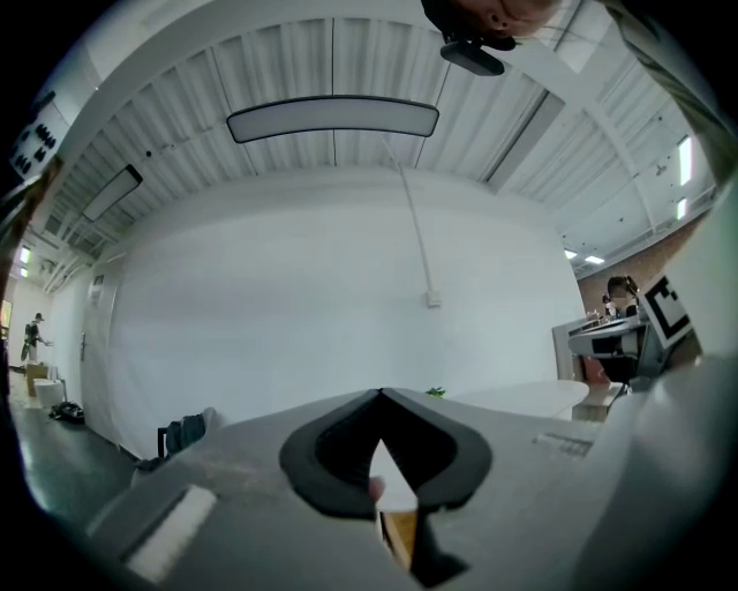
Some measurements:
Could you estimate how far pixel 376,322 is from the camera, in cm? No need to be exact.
92
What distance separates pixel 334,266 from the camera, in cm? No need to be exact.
98
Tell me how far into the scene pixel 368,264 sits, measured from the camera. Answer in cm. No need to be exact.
101
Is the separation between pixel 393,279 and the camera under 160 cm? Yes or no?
yes
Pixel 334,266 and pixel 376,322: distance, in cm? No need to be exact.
40
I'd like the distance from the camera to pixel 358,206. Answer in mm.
1128
